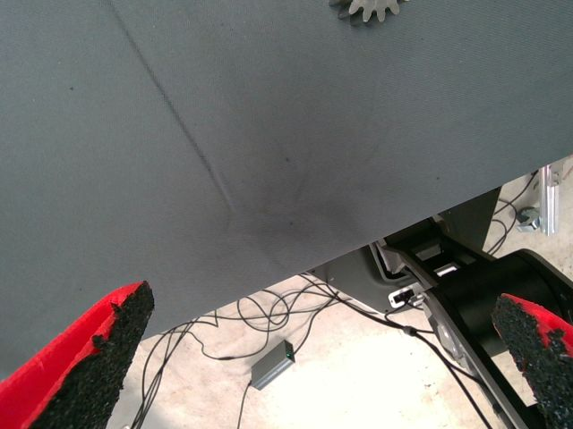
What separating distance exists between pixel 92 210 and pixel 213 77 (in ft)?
0.365

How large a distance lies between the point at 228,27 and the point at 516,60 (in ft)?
0.565

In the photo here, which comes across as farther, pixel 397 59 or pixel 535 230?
pixel 535 230

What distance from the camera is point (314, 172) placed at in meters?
0.223

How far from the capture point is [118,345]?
0.076 m

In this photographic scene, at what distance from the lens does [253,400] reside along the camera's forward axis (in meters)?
1.450

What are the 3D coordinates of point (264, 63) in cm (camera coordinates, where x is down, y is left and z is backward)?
(-8.6, 1.5, -19.2)

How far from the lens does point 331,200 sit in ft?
0.764

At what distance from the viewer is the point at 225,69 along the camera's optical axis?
19.1 centimetres

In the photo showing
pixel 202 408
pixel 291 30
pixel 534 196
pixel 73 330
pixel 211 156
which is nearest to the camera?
pixel 73 330

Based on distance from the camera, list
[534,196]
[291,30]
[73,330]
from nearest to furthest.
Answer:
[73,330] → [291,30] → [534,196]

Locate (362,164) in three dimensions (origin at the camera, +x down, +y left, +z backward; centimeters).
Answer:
(-3.5, -4.5, -22.5)

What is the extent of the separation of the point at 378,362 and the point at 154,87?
1.465 metres

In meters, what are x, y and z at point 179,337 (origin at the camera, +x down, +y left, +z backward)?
(0.440, 0.416, -1.277)

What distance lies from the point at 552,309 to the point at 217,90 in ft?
1.686

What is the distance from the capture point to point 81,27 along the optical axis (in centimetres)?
17.5

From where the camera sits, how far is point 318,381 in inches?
56.43

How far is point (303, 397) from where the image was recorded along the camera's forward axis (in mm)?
1467

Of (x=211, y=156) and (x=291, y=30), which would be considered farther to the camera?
(x=211, y=156)

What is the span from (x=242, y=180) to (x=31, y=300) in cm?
16.8

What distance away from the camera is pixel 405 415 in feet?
5.194

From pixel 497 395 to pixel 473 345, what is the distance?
0.061 metres

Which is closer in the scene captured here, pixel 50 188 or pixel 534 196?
pixel 50 188
